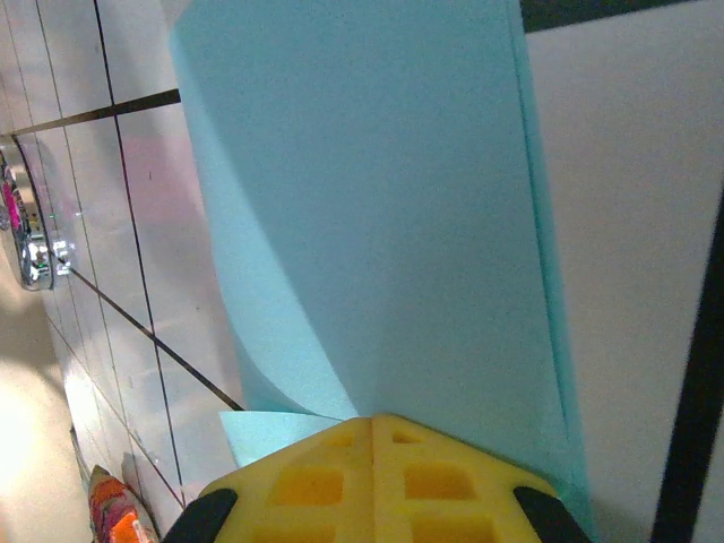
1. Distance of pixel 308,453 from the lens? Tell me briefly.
Roughly 7.5 centimeters.
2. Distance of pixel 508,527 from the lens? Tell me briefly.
Roughly 5.4 centimeters.
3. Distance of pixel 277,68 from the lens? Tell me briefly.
Roughly 9.2 centimeters.
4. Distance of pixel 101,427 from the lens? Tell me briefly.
Roughly 40.0 centimeters.
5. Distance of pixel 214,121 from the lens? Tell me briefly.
Roughly 11.6 centimeters.
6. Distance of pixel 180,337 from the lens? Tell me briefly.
Roughly 17.9 centimeters.
